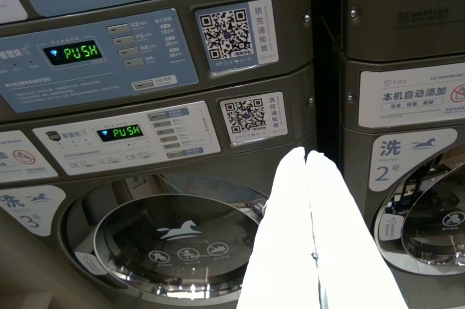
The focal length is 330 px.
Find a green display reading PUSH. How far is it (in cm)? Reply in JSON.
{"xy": [109, 135], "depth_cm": 52.5}
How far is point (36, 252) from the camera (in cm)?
78.0
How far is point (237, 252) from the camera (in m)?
0.823
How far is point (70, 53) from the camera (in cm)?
43.0
